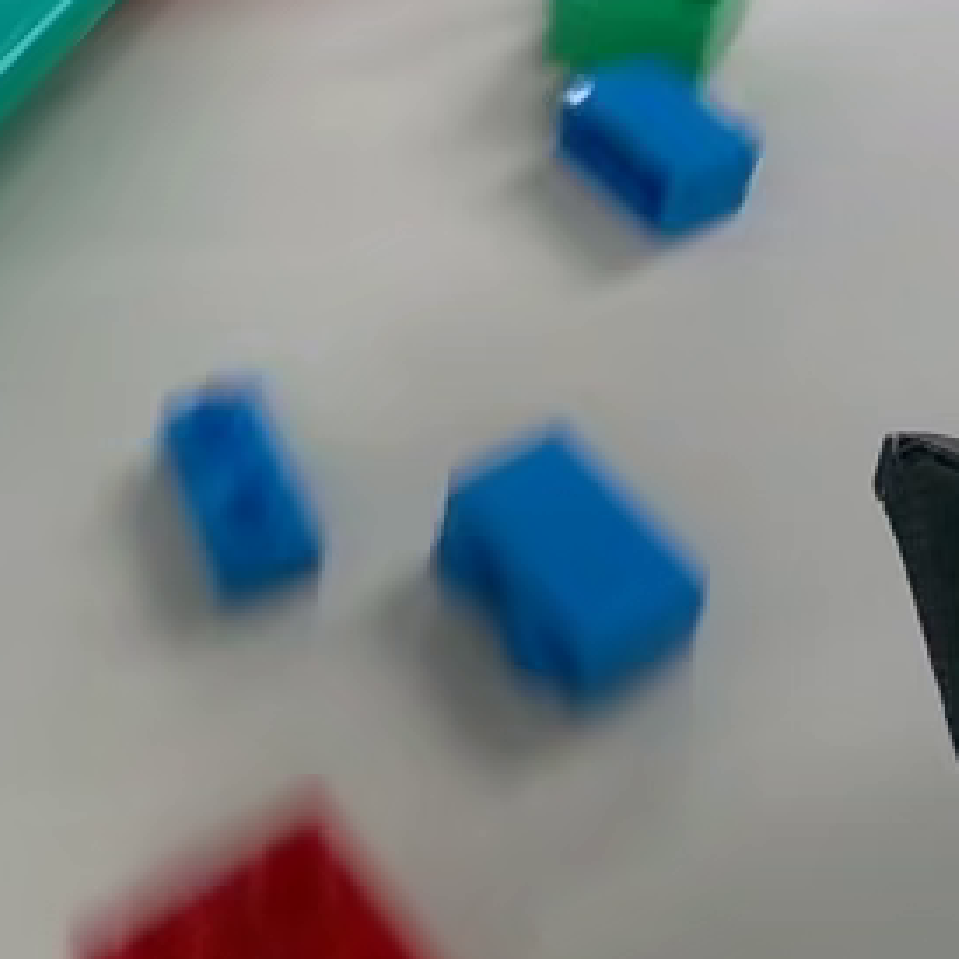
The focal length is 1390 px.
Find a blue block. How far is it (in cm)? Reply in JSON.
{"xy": [579, 575], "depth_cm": 18.0}
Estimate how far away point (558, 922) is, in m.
0.155
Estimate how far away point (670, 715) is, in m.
0.175
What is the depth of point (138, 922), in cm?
14.5
